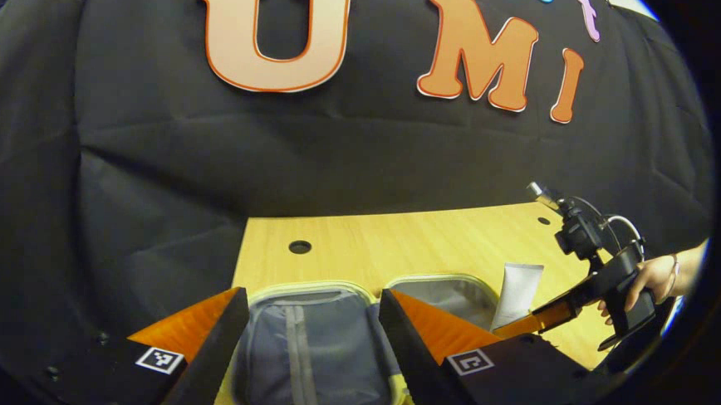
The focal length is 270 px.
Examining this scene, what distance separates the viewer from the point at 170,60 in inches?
13.01

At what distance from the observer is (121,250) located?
0.489 metres

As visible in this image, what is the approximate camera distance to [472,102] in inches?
19.91

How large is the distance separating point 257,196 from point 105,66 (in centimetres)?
49.5

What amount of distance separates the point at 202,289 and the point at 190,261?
0.416ft

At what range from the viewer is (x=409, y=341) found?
11.0cm

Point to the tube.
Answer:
(515, 293)

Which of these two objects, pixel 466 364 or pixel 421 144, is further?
pixel 421 144

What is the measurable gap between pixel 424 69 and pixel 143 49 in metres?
0.559

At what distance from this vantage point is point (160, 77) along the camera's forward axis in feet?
1.131

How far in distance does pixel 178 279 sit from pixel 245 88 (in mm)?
632

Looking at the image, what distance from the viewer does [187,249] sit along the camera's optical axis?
594 mm

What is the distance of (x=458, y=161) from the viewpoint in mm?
599

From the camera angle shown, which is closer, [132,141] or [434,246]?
[132,141]

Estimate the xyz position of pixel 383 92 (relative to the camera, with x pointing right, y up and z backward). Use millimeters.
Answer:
(50, 233, -462)

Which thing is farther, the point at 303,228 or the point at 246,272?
the point at 303,228

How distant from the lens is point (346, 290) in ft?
1.491

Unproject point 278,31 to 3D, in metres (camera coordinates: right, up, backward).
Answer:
(-0.129, 0.339, -0.355)
